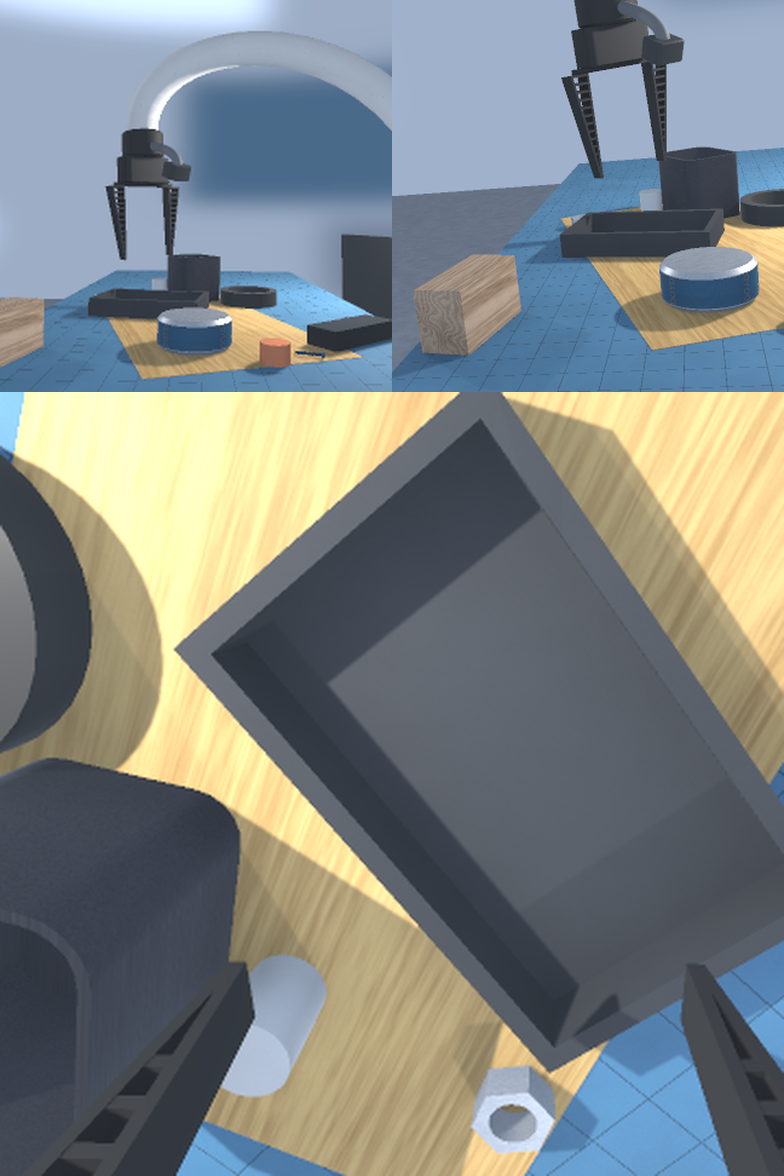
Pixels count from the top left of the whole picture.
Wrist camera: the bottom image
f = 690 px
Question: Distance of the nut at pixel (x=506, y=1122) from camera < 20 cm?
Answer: nope

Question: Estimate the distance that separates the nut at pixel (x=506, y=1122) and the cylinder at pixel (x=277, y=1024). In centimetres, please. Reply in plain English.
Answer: The direct distance between the nut at pixel (x=506, y=1122) and the cylinder at pixel (x=277, y=1024) works out to 9.5 cm.

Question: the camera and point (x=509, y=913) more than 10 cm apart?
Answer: yep

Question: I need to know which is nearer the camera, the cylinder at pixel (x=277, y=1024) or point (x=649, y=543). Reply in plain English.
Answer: Between point (x=649, y=543) and the cylinder at pixel (x=277, y=1024), the nearer to the camera turns out to be point (x=649, y=543).

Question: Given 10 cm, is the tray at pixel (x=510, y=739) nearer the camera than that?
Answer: nope

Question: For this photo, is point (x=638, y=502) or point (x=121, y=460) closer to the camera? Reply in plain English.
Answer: For point (x=638, y=502) versus point (x=121, y=460), closer to the camera is point (x=638, y=502).

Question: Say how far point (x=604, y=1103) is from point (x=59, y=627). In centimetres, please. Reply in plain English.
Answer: The vector from point (x=604, y=1103) to point (x=59, y=627) has a length of 23.5 cm.

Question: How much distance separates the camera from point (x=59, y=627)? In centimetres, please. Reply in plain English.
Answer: In this image, the depth of point (x=59, y=627) is roughly 21.1 cm.

